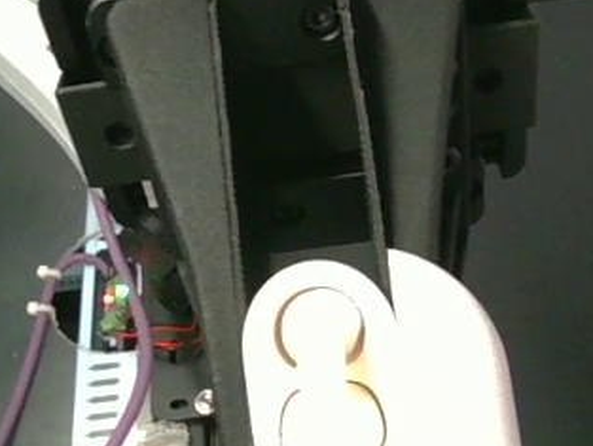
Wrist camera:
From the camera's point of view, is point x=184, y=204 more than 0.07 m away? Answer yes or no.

Yes.

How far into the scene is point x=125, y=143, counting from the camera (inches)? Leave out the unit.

7.0

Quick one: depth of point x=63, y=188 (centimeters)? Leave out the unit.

60.0

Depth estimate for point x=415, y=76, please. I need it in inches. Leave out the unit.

5.4

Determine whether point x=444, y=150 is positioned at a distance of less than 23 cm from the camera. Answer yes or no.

Yes.

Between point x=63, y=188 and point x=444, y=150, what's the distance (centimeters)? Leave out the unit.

50.3

